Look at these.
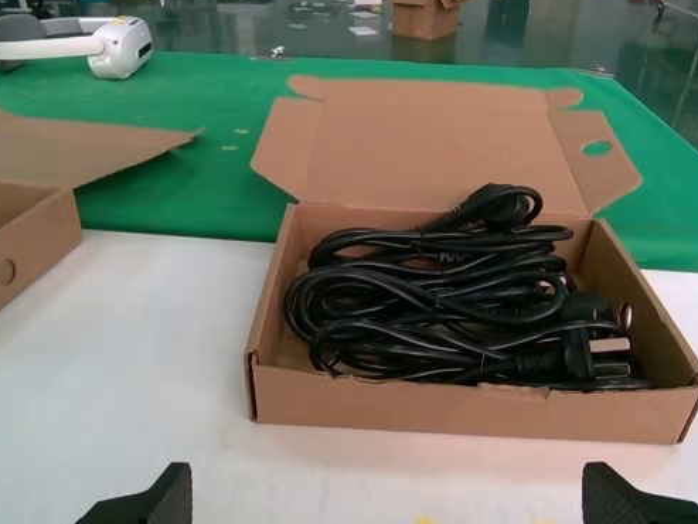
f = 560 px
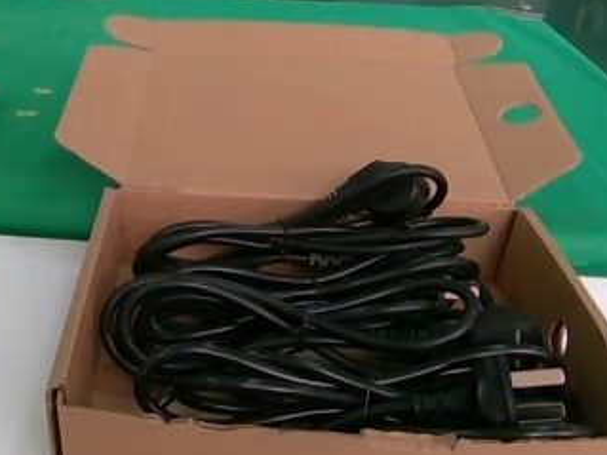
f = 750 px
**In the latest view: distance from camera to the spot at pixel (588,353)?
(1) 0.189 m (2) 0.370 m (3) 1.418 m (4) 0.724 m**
(2)

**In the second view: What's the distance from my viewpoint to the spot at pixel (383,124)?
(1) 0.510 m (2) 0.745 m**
(1)

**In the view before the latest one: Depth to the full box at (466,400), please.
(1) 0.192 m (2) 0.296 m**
(2)

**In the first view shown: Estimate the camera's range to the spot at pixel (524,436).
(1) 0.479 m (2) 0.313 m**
(2)

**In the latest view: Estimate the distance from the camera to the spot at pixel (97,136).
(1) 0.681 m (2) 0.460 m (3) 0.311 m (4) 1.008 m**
(2)

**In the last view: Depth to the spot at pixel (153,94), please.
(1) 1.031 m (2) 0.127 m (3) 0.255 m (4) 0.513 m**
(4)

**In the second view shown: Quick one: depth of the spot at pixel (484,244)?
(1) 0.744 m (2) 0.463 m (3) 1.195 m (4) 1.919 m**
(2)

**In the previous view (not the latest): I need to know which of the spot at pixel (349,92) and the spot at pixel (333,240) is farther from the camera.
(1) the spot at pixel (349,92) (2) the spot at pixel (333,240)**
(1)

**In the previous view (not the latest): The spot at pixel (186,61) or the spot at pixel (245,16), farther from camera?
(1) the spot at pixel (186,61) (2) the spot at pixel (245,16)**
(2)

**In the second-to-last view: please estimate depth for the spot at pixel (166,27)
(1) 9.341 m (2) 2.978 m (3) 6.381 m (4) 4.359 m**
(4)

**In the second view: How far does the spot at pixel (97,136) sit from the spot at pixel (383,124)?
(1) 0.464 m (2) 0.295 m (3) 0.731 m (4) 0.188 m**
(4)

